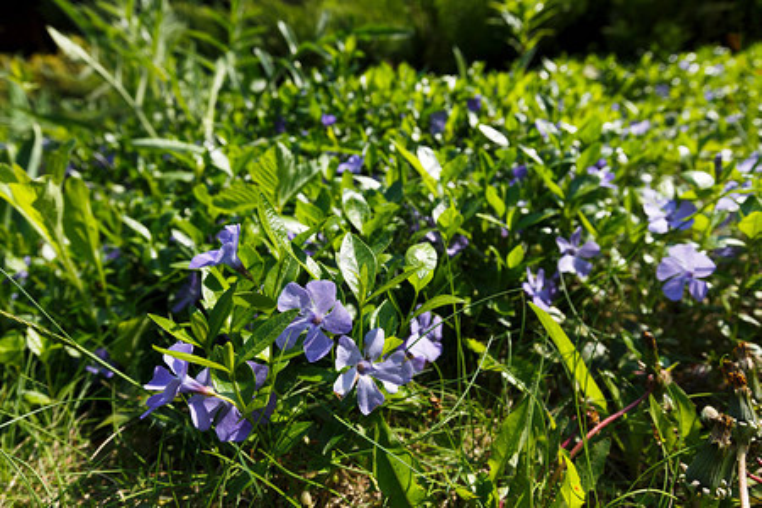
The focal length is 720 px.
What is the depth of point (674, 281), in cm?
32.1
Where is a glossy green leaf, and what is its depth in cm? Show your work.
Pixel: (571, 359)
Edge pixels: (530, 302), (607, 410)
Apparent span = √((607 - 530)² + (410 - 302)²) = 133 px
Real span ≈ 5.2 cm
Depth = focal length · real span / apparent span = 720 · 5.2 / 133 = 28.2 cm
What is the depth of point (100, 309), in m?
0.377
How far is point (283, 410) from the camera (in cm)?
26.6
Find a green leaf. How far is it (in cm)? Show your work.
Pixel: (82, 226)
Edge pixels: (70, 178), (104, 287)
Apparent span = √((104 - 70)² + (287 - 178)²) = 114 px
Real span ≈ 5.8 cm
Depth = focal length · real span / apparent span = 720 · 5.8 / 114 = 36.6 cm
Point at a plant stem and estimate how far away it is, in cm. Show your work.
Pixel: (610, 420)
Edge pixels: (569, 454), (654, 385)
Apparent span = √((654 - 569)² + (454 - 385)²) = 109 px
Real span ≈ 4.2 cm
Depth = focal length · real span / apparent span = 720 · 4.2 / 109 = 27.7 cm
